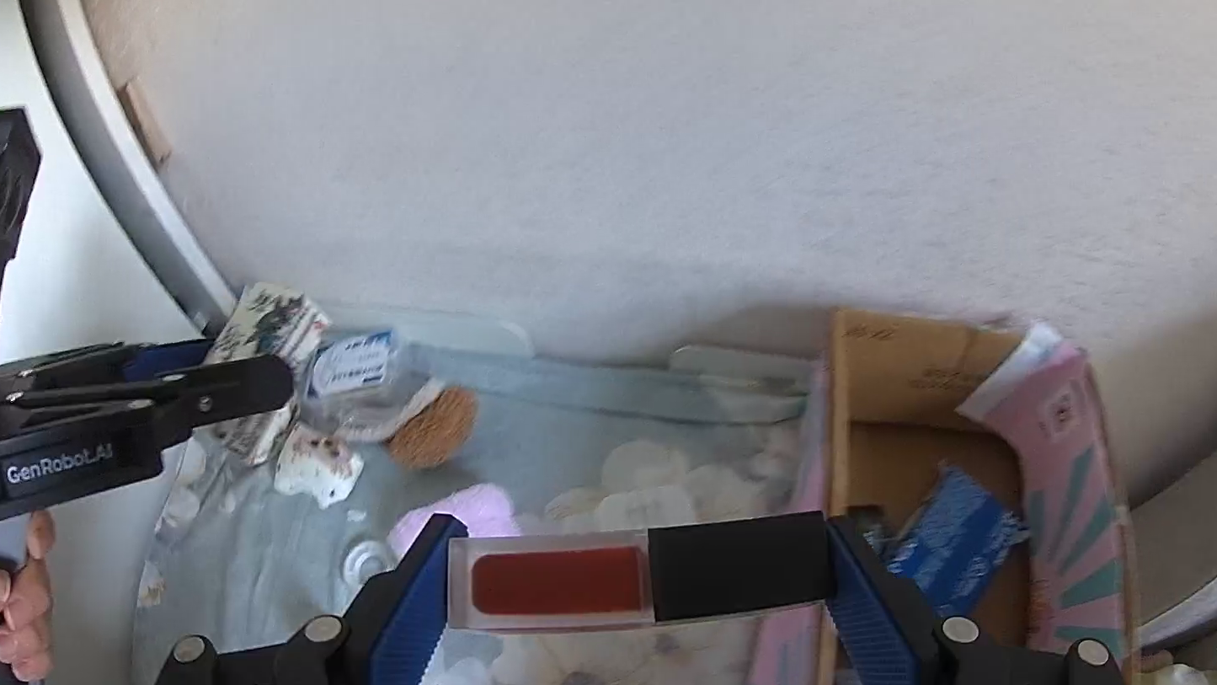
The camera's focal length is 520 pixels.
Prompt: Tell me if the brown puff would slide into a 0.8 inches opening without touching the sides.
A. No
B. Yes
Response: A.

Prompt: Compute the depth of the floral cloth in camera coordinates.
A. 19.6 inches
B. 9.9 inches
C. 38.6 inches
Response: B.

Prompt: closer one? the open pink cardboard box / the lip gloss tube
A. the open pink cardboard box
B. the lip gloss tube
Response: B.

